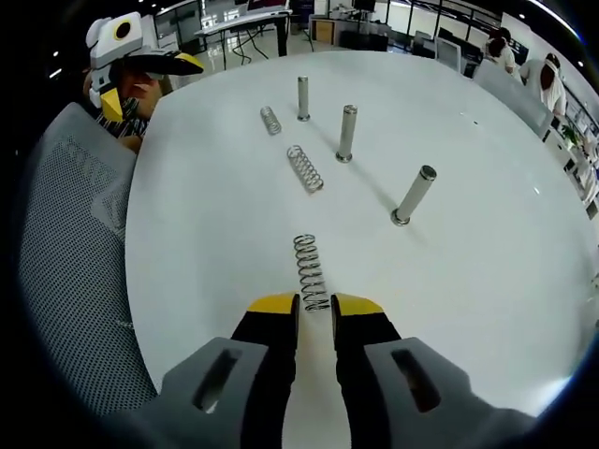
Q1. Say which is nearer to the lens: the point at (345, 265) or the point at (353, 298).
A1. the point at (353, 298)

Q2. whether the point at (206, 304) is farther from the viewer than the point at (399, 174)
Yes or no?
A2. no

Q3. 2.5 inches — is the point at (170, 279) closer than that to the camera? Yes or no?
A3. no

